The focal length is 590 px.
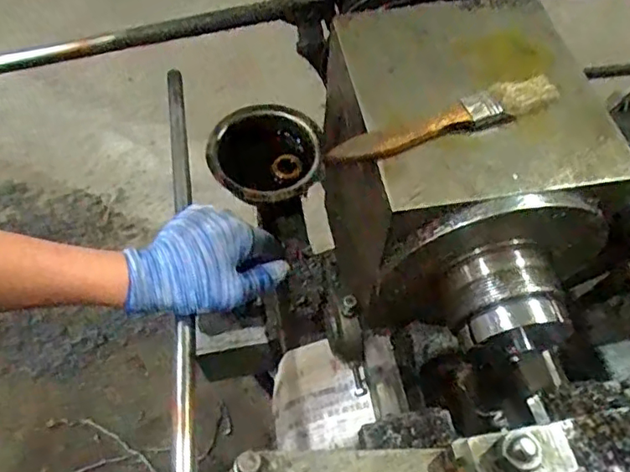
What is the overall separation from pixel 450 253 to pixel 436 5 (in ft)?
0.648

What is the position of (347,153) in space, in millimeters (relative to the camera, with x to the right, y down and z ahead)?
(19, -50, 353)

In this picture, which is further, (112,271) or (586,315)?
(586,315)

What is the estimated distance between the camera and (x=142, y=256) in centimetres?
43.5

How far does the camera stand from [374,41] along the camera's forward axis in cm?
41.6

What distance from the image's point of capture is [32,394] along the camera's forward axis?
4.236 ft

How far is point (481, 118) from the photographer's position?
1.206 feet

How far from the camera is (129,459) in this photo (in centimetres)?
125.3

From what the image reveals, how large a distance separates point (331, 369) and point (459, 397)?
0.125 metres

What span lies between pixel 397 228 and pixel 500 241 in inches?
2.67

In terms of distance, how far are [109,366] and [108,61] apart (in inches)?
31.46

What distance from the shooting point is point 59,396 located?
1.298 m

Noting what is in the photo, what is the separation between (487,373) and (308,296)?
215 millimetres

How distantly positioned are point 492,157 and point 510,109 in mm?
39

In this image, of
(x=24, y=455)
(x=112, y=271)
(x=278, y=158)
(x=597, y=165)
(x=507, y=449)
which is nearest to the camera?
(x=507, y=449)

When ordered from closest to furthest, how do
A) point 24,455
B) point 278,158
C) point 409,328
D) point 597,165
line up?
point 597,165 → point 409,328 → point 278,158 → point 24,455

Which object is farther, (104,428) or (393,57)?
(104,428)

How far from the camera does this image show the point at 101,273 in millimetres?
405

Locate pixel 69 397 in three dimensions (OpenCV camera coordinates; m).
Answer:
(-0.551, 0.363, 1.301)

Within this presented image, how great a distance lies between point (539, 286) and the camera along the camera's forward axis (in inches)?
14.33

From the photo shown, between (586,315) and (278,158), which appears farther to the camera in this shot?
(278,158)

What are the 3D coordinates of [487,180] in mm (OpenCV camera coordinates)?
(102, -33, 352)

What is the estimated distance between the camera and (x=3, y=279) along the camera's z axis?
0.376m
